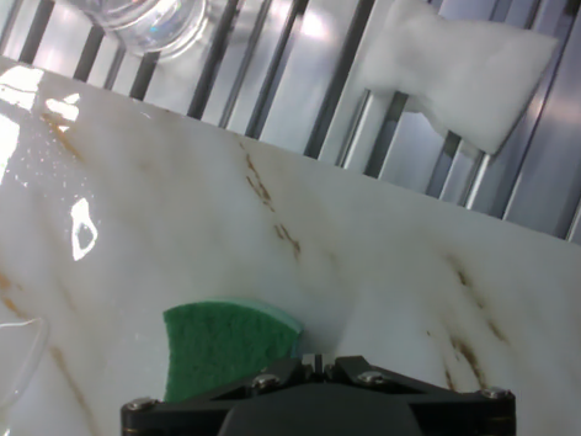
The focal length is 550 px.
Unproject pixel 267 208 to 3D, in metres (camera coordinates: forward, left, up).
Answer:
(0.351, 0.014, 0.006)

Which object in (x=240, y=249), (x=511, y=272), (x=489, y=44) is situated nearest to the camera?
(x=489, y=44)

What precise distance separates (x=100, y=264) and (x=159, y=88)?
11.9 centimetres

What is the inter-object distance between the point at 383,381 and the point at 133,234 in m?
0.261

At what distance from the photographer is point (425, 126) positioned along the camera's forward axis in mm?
339

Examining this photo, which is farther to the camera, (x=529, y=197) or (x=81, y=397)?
(x=81, y=397)

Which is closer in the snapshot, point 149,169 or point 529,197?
point 529,197

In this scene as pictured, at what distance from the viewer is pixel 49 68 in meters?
0.376

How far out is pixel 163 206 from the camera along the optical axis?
0.361 metres

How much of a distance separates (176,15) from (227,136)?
78 mm

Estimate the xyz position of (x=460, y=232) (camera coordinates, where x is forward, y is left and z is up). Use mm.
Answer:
(332, -104, -9)

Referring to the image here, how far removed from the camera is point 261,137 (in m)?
0.355

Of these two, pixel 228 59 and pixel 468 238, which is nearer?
pixel 468 238

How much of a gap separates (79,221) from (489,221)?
258 millimetres

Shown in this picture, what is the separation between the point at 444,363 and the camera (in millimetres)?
332

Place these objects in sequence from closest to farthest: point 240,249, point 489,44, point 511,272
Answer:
point 489,44
point 511,272
point 240,249

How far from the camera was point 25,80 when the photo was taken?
0.376 m

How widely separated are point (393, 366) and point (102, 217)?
0.206 metres

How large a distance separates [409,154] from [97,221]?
20.3cm

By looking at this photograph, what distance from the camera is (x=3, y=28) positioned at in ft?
1.250

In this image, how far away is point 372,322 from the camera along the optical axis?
0.339m

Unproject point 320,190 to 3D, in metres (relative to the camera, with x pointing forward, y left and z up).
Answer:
(0.346, -0.019, 0.017)

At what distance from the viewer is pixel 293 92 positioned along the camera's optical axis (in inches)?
13.86
